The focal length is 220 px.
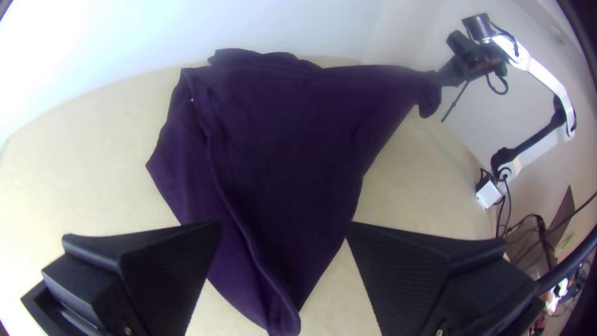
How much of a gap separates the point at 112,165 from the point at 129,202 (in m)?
0.065

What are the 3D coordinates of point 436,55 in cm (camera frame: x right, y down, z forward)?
(137.0, -103.8, 133.6)

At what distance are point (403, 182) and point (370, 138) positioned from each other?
0.098 meters

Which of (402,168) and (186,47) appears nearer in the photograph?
(402,168)

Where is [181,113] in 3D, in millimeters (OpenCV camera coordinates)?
(-132, -76, 248)

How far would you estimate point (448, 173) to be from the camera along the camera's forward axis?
1.282ft

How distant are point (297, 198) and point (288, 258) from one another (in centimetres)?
6.9

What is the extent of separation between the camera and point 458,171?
0.419 meters

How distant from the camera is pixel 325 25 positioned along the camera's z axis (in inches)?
28.09

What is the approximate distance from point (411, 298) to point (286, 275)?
140mm

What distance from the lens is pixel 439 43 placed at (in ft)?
4.128

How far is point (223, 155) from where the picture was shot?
0.759ft

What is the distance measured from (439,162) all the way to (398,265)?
48.3cm

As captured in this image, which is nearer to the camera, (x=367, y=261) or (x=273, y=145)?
(x=367, y=261)

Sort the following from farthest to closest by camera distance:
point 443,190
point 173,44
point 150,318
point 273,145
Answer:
1. point 173,44
2. point 443,190
3. point 273,145
4. point 150,318

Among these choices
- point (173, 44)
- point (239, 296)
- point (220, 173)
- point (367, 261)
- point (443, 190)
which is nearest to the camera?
point (367, 261)

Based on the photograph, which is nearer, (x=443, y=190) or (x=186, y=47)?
(x=443, y=190)

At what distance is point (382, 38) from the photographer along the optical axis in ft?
3.272

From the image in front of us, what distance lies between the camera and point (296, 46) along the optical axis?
0.722 metres

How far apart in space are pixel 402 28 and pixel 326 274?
153.8cm

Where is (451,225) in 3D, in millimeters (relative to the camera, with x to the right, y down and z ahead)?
(295, 94, 282)

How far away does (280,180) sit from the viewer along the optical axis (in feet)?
0.794

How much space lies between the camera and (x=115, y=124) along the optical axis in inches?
9.65
